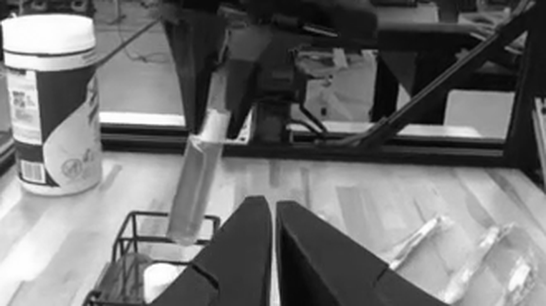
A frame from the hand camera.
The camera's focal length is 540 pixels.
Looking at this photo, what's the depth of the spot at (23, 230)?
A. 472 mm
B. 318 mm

A. 472 mm

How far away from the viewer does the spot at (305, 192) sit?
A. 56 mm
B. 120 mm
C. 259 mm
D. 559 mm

D. 559 mm

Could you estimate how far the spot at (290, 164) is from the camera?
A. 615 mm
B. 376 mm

A. 615 mm

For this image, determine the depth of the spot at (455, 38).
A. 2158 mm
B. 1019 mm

B. 1019 mm

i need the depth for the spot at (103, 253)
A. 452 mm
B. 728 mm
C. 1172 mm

A. 452 mm

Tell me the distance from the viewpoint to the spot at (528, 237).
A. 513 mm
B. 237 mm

A. 513 mm

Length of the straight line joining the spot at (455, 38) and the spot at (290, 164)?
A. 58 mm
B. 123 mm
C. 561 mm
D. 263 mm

C. 561 mm

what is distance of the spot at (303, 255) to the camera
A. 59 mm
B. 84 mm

B. 84 mm

